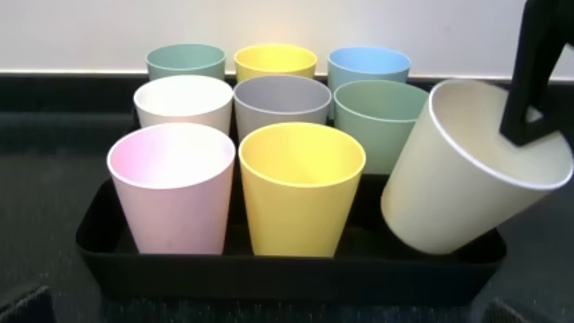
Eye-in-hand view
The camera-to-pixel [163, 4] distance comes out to 19.6 in.
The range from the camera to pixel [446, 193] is 10.0 in.
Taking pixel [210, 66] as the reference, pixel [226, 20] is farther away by 2.8 in.
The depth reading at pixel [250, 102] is 15.6 in.
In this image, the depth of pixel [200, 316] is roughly 10.8 in.
